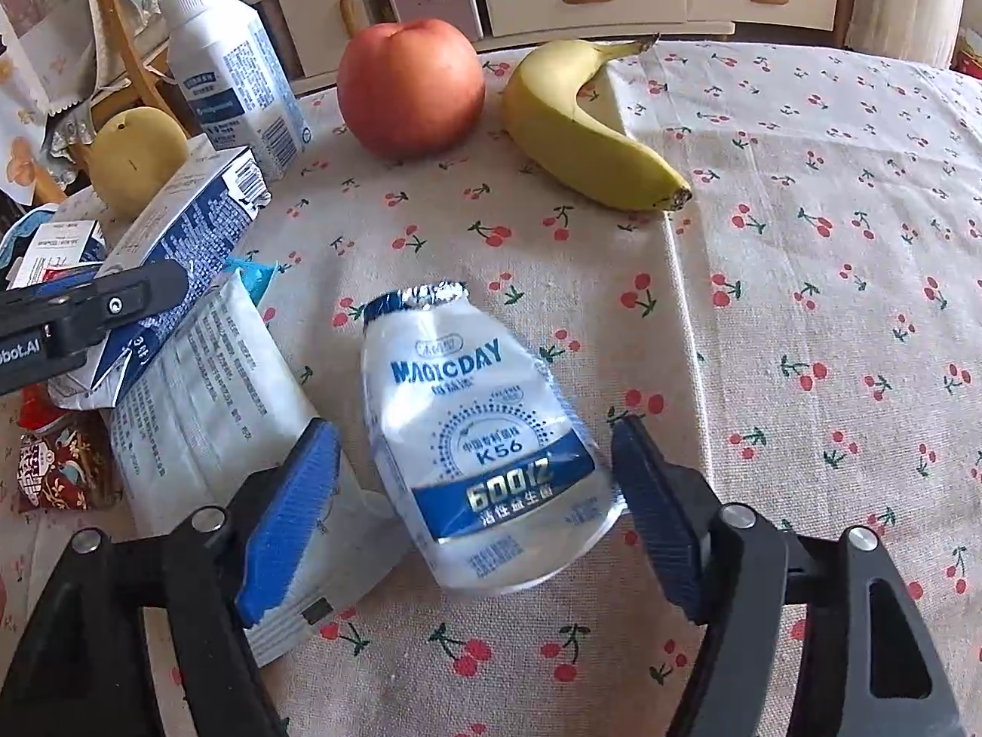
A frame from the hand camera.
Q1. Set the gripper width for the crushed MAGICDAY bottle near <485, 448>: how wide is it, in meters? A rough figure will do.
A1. 0.05 m.

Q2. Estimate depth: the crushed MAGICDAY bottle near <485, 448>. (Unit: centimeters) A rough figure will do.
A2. 10 cm.

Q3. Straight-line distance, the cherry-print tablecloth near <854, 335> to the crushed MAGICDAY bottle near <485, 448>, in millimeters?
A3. 138 mm.

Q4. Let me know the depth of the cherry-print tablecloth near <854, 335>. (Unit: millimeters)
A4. 128 mm.

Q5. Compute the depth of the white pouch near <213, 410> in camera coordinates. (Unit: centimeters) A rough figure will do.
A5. 13 cm.

